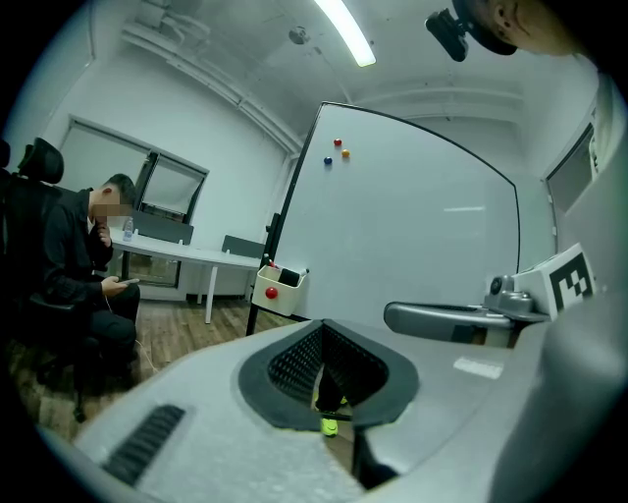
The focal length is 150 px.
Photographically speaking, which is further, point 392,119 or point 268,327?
point 268,327

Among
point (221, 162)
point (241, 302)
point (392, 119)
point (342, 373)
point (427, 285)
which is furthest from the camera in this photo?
point (241, 302)

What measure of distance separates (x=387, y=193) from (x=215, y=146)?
89.76 inches

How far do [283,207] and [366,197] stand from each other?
0.281 metres

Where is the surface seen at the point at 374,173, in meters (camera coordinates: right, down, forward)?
(0.200, -0.266, 0.466)

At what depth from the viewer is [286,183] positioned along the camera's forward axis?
2578mm

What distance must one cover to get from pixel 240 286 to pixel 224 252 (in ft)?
2.373

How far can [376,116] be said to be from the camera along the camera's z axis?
0.481m

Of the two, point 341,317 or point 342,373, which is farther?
point 341,317

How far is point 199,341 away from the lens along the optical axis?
105.4 centimetres

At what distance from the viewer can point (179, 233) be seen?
55.87 inches

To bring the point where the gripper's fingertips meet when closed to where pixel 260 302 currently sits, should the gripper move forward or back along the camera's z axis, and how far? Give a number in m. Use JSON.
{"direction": "forward", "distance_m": 0.259}

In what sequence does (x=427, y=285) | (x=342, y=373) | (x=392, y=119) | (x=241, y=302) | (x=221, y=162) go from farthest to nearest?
(x=241, y=302)
(x=221, y=162)
(x=392, y=119)
(x=427, y=285)
(x=342, y=373)

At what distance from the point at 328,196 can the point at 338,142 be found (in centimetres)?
22.5

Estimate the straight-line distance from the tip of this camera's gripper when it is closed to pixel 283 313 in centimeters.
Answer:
29.4

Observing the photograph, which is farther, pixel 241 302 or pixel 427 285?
pixel 241 302

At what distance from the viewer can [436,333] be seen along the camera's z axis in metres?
0.079

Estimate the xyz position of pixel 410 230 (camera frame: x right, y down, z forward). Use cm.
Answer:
(31.2, -6.4, 44.5)

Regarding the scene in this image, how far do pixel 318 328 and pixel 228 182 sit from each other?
7.841 feet

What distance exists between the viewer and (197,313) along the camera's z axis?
145.8 centimetres

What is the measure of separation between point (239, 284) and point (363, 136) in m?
2.563

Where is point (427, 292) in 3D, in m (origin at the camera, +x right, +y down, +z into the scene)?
(0.377, 0.146, 0.429)

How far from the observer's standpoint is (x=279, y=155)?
7.728ft

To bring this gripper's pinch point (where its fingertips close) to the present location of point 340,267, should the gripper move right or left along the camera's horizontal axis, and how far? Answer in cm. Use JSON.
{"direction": "right", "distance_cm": 6.7}

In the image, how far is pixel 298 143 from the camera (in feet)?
7.272

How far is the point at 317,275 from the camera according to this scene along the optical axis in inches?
18.13

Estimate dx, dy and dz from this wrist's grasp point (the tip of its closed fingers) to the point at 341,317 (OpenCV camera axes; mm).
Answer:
(72, 166, 338)
